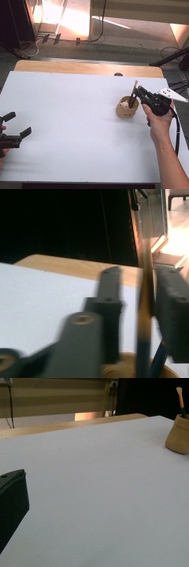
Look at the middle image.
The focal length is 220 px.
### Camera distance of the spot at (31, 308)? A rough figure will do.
40 cm from the camera.

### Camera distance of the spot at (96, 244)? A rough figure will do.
153 cm from the camera.

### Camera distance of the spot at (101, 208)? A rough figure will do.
137 cm from the camera.

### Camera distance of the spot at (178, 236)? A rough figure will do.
228 cm from the camera.

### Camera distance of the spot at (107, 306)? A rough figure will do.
9 cm from the camera.

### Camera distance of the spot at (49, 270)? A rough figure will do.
58 cm from the camera.

